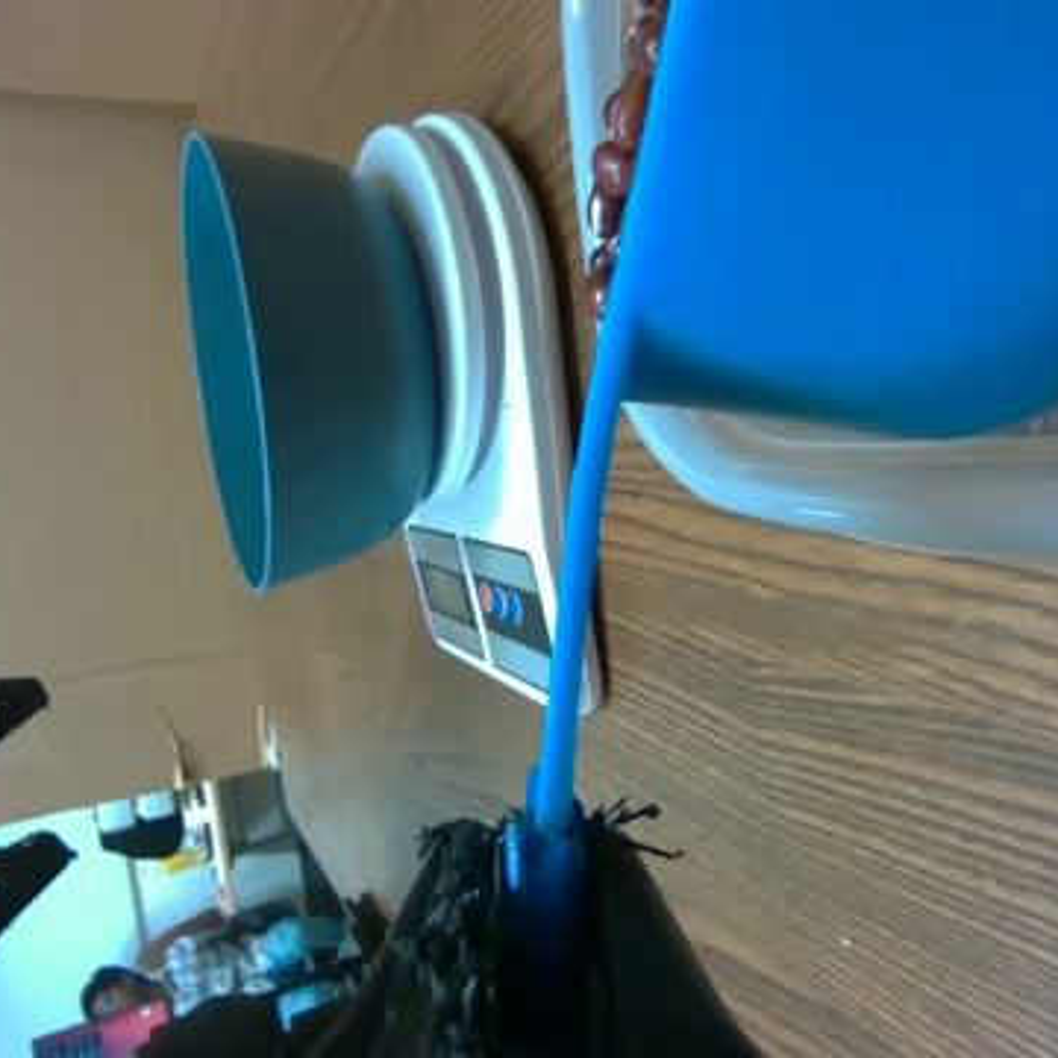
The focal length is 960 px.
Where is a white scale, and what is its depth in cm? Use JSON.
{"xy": [486, 527], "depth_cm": 35.9}
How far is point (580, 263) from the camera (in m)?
0.31
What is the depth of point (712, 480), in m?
0.14
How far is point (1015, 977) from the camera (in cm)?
19.3
